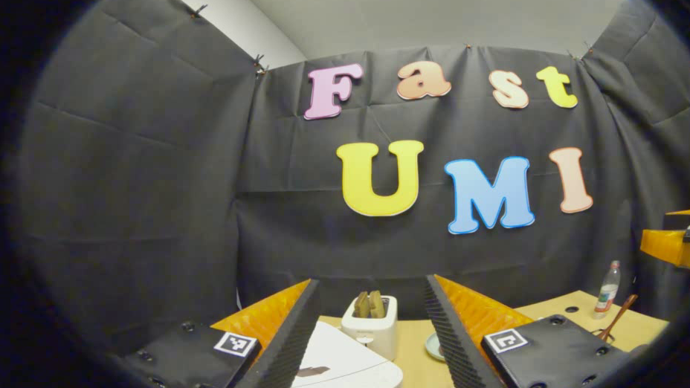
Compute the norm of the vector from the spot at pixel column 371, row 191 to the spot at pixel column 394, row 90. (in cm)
53.5
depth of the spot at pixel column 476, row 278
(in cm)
70.7
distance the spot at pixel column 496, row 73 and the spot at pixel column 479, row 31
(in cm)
192.0
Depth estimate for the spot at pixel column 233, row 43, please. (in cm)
99.7
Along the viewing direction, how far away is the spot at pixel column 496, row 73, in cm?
80.8
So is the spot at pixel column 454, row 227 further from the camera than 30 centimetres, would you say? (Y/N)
Y
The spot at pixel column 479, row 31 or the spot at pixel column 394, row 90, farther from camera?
spot at pixel column 479, row 31
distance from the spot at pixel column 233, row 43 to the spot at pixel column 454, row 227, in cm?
155.1
